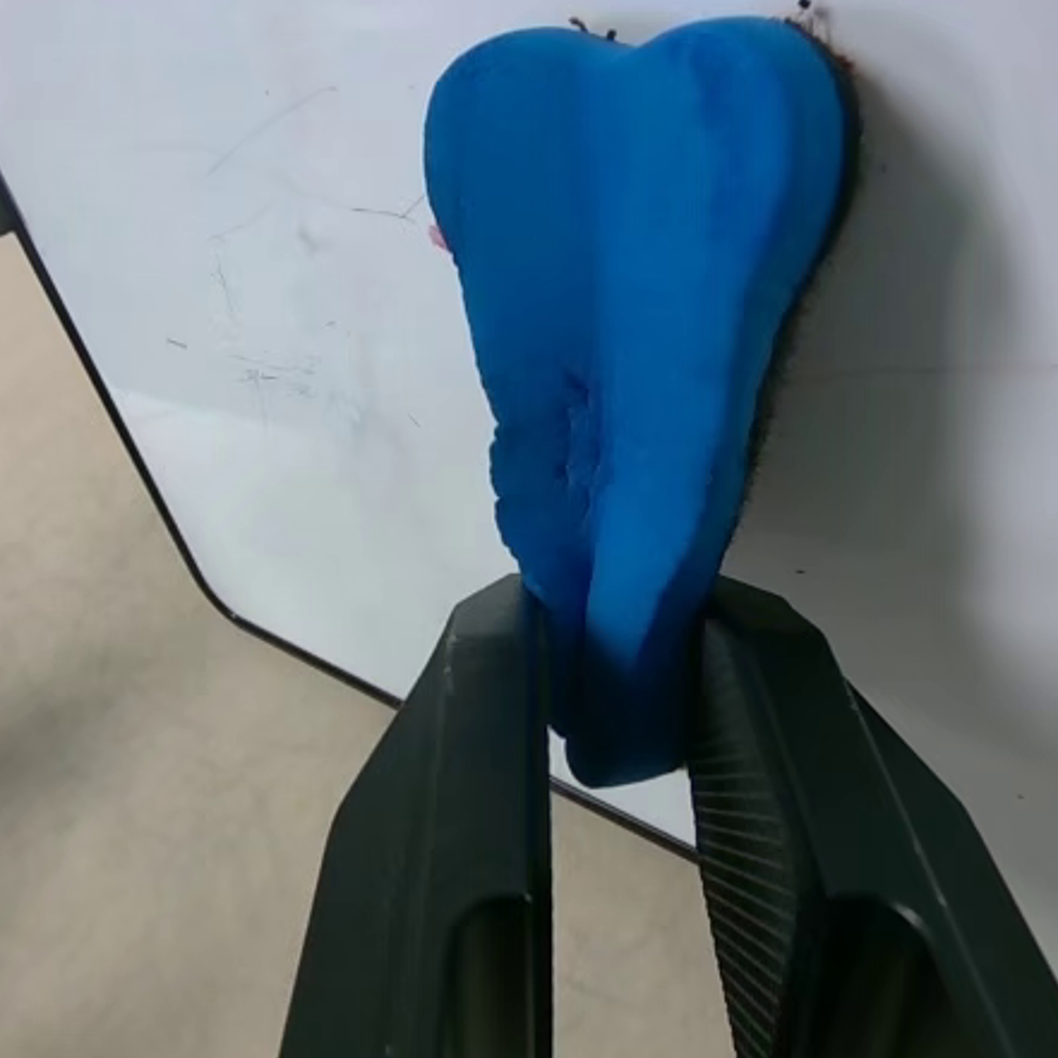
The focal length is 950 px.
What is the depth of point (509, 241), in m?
0.084
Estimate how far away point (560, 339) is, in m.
0.085
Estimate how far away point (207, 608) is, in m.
0.243
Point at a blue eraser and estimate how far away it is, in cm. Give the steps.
Location: (634, 202)
Endpoints: (632, 46), (674, 766)
Span in the image = √((674 - 632)² + (766 - 46)²) = 721 px
Real span ≈ 6.3 cm
Depth = focal length × real span / span in the image = 950 × 6.3 / 721 = 8.3 cm
